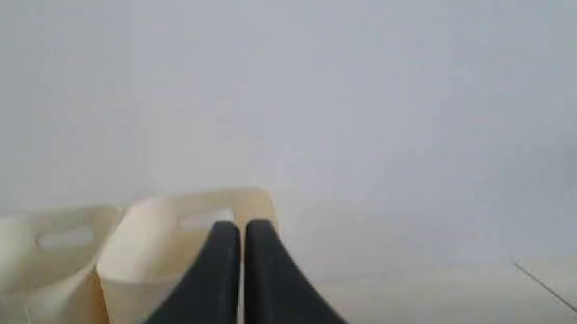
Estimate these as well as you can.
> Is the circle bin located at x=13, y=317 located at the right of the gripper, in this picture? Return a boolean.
False
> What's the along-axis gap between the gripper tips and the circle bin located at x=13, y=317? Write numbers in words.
Twenty-six centimetres.
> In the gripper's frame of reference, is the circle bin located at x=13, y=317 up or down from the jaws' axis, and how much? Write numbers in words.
Down: twenty-five centimetres.
